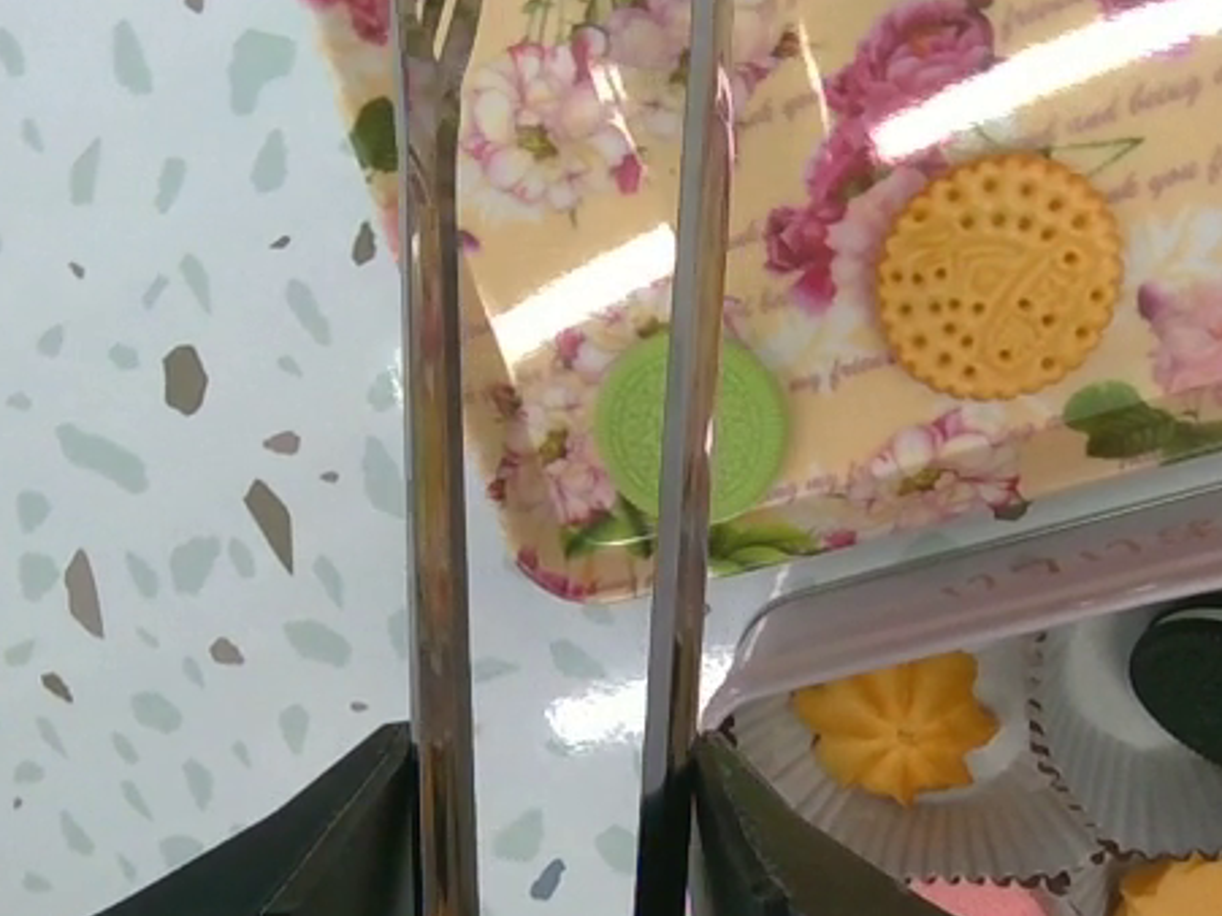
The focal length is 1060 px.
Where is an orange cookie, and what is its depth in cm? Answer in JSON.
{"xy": [1001, 275], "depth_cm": 20.8}
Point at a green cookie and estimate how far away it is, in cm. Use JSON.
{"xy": [632, 397], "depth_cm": 24.1}
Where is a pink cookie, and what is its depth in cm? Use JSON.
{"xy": [1006, 911], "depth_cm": 24.3}
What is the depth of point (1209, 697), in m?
0.206
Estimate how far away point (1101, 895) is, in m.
0.228
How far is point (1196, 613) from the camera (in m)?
0.201
